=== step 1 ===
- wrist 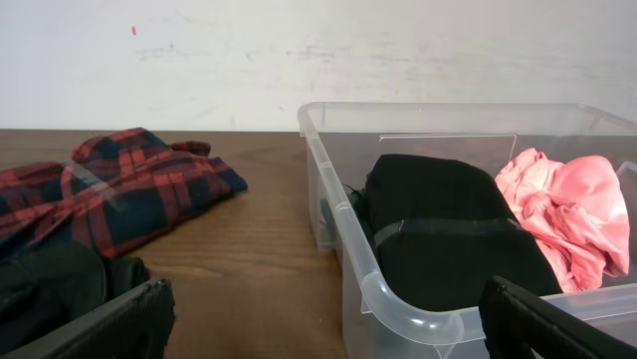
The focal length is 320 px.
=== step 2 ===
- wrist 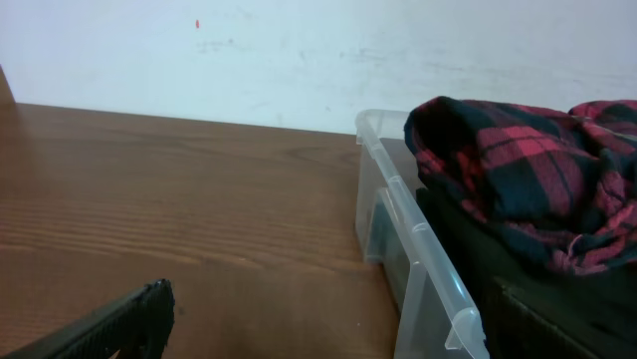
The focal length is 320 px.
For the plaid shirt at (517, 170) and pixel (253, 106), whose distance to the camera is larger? Pixel (253, 106)
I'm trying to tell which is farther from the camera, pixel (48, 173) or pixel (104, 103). Pixel (104, 103)
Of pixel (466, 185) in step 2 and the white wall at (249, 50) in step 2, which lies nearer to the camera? Pixel (466, 185) in step 2
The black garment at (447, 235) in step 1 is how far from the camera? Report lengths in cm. Roughly 25.2 centimetres
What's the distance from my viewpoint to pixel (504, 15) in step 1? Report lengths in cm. Roughly 54.4 centimetres
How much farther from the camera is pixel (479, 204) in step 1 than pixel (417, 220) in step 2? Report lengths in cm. 9.3 centimetres
